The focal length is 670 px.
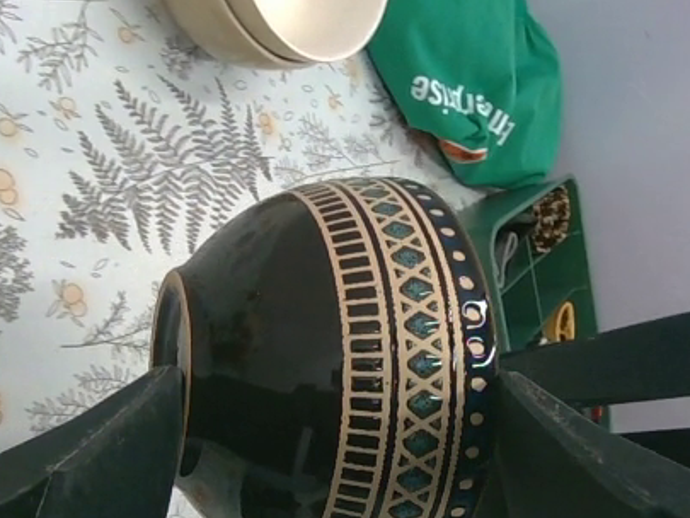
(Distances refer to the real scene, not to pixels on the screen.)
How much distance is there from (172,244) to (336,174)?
6.36 inches

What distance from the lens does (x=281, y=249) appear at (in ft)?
0.484

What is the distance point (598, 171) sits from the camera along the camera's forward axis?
71.0cm

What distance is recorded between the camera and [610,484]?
0.084 metres

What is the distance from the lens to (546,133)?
26.50 inches

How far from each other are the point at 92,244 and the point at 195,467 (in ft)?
0.668

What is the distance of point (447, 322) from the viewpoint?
138 mm

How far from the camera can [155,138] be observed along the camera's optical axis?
0.363m

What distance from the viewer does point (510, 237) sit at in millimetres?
557

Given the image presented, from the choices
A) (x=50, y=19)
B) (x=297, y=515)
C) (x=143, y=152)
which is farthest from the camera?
(x=143, y=152)

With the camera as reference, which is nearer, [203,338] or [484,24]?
[203,338]

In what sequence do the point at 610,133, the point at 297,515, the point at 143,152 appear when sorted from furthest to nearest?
the point at 610,133
the point at 143,152
the point at 297,515

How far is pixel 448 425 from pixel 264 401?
0.125 feet

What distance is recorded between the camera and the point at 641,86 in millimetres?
679

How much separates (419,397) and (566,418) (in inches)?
1.22

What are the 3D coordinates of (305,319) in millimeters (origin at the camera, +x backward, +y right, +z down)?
(-137, -8, 13)

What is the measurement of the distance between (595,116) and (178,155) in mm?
494

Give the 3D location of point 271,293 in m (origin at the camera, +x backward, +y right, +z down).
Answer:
(-0.142, -0.016, 0.008)

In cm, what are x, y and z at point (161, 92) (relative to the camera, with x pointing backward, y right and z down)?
(-36.8, -10.0, -8.9)

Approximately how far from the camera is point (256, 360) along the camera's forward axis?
0.138 metres

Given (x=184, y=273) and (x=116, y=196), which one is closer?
(x=184, y=273)

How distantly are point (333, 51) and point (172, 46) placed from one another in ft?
0.294
